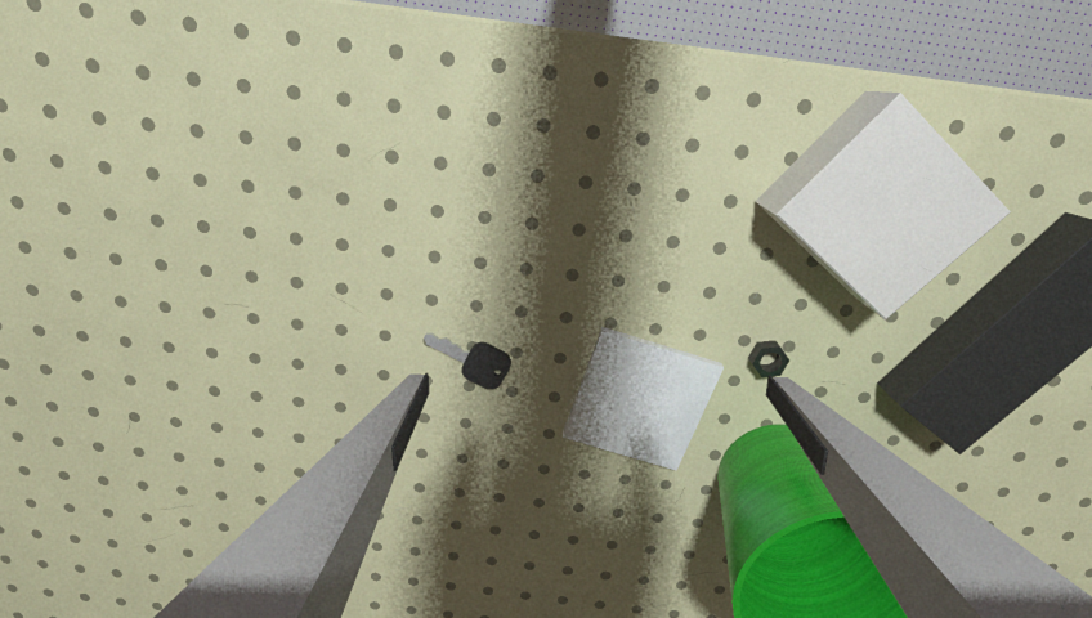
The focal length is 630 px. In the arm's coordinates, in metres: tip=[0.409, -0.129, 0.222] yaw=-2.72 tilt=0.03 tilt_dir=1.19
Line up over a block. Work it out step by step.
Block: pixel (1002, 339)
Going straight down, the gripper lands at: (583, 223)
Error right in the image ≈ 0.191 m
Error up in the image ≈ -0.047 m
Image right, in the arm's axes = (cos(yaw), sin(yaw)) = (cos(-2.72), sin(-2.72)) = (-0.912, -0.409)
Image up, in the arm's axes = (-sin(yaw), cos(yaw)) = (0.409, -0.912)
Move = error right × image right + error up × image up = 0.191 × (-0.912, -0.409) + (-0.047) × (0.409, -0.912) = (-0.193, -0.035) m
Target = tip + move = (0.409, -0.129) + (-0.193, -0.035) = (0.216, -0.164) m
Length of the move = √((-0.193)² + (-0.035)²) = 0.196 m
Already lined up (within 0.02 m)? 0.196 ≥ 0.02, so no
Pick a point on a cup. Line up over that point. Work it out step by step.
Cup: pixel (801, 559)
Going straight down, the gripper lands at: (583, 223)
Error right in the image ≈ 0.115 m
Error up in the image ≈ -0.169 m
Image right, in the arm's axes = (cos(yaw), sin(yaw)) = (cos(-2.72), sin(-2.72)) = (-0.912, -0.409)
Image up, in the arm's axes = (-sin(yaw), cos(yaw)) = (0.409, -0.912)
Move = error right × image right + error up × image up = 0.115 × (-0.912, -0.409) + (-0.169) × (0.409, -0.912) = (-0.174, 0.107) m
Target = tip + move = (0.409, -0.129) + (-0.174, 0.107) = (0.235, -0.022) m
Length of the move = √((-0.174)² + 0.107²) = 0.204 m
Already lined up (within 0.02 m)? 0.204 ≥ 0.02, so no
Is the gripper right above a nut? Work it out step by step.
Nut: pixel (773, 366)
Going straight down, the gripper lands at: (583, 223)
Error right in the image ≈ 0.097 m
Error up in the image ≈ -0.072 m
Image right, in the arm's axes = (cos(yaw), sin(yaw)) = (cos(-2.72), sin(-2.72)) = (-0.912, -0.409)
Image up, in the arm's axes = (-sin(yaw), cos(yaw)) = (0.409, -0.912)
Move = error right × image right + error up × image up = 0.097 × (-0.912, -0.409) + (-0.072) × (0.409, -0.912) = (-0.118, 0.026) m
Target = tip + move = (0.409, -0.129) + (-0.118, 0.026) = (0.291, -0.103) m
Length of the move = √((-0.118)² + 0.026²) = 0.121 m
Lined up (within 0.02 m)? 0.121 ≥ 0.02, so no
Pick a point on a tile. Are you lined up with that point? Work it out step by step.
Tile: pixel (641, 398)
Going straight down, the gripper lands at: (583, 223)
Error right in the image ≈ 0.032 m
Error up in the image ≈ -0.091 m
Image right, in the arm's axes = (cos(yaw), sin(yaw)) = (cos(-2.72), sin(-2.72)) = (-0.912, -0.409)
Image up, in the arm's axes = (-sin(yaw), cos(yaw)) = (0.409, -0.912)
Move = error right × image right + error up × image up = 0.032 × (-0.912, -0.409) + (-0.091) × (0.409, -0.912) = (-0.066, 0.070) m
Target = tip + move = (0.409, -0.129) + (-0.066, 0.070) = (0.343, -0.059) m
Length of the move = √((-0.066)² + 0.070²) = 0.096 m
Lined up (within 0.02 m)? 0.096 ≥ 0.02, so no
